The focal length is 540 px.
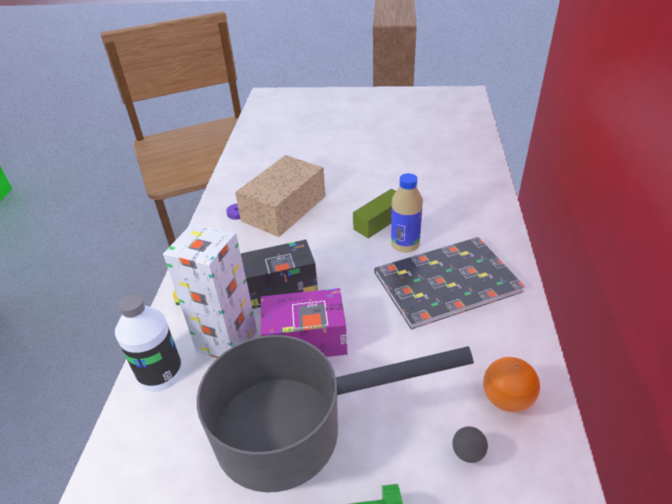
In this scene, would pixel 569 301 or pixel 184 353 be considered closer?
pixel 184 353

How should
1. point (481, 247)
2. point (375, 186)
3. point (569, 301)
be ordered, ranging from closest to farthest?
point (481, 247), point (375, 186), point (569, 301)

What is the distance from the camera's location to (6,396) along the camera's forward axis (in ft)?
5.662

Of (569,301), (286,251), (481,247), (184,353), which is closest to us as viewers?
(184,353)

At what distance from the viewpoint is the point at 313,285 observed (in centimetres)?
89.0

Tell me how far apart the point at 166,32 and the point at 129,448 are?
1542mm

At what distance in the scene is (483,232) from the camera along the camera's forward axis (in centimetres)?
101.0

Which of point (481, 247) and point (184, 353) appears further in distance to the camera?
point (481, 247)

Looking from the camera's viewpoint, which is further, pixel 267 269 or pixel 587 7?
pixel 587 7

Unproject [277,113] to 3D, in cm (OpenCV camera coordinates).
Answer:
(-15.3, -36.2, 141.5)

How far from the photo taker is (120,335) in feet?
2.328

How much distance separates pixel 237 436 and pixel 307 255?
0.981ft

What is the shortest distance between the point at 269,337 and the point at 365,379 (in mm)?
146

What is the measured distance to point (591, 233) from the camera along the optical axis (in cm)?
109.9

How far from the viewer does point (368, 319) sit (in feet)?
2.817

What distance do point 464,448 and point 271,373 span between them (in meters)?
0.279

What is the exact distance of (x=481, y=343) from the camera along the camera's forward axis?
81.3 centimetres

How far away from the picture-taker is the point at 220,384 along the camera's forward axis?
71.3 centimetres

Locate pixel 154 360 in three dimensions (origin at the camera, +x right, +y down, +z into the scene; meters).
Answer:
(-0.247, 0.147, 0.732)

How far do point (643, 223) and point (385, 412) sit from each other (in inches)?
20.84

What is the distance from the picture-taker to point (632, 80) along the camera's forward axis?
0.927 metres

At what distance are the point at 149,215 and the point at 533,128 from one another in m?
1.671

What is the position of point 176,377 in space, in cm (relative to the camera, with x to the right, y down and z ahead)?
(-23.0, 18.1, 78.1)
